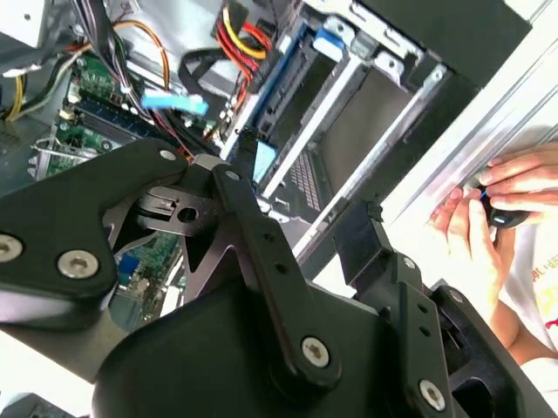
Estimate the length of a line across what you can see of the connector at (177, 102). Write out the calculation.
Physical span ~ 3.3 cm
Opposite edges: (141, 98), (208, 106)
Apparent span = sqrt((208 - 141)**2 + (106 - 98)**2) = 67 px
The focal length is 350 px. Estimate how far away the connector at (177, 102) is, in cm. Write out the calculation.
Distance = focal length * physical span / apparent span = 350 * 3.3 / 67 = 17.2 cm
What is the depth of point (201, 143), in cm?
30.0
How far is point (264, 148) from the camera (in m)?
0.221
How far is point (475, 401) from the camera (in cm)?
9.1
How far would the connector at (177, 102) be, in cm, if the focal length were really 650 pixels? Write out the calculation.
Distance = focal length * physical span / apparent span = 650 * 3.3 / 67 = 32.0 cm
